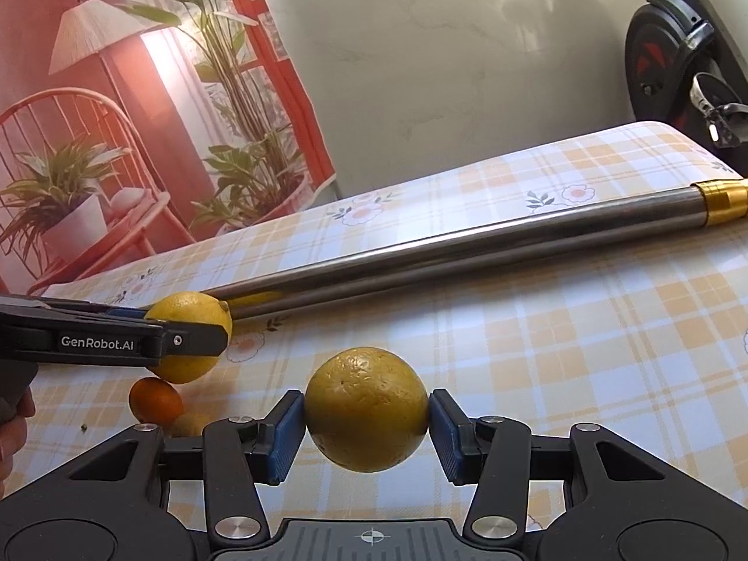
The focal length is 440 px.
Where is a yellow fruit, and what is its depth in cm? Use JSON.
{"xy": [365, 399], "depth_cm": 12.0}
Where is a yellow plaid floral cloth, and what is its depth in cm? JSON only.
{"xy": [709, 346], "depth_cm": 17.1}
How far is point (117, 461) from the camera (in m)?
0.075
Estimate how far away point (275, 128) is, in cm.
105.5
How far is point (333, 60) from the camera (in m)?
1.158
